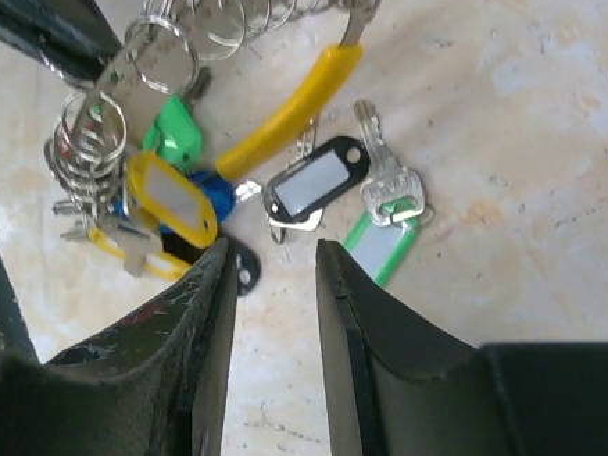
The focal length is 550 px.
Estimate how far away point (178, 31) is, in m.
0.142
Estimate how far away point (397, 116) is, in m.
0.224
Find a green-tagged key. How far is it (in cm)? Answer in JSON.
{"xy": [378, 248], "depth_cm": 21.8}
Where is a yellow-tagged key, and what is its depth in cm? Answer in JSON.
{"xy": [161, 191], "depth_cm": 17.7}
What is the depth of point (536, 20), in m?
0.215
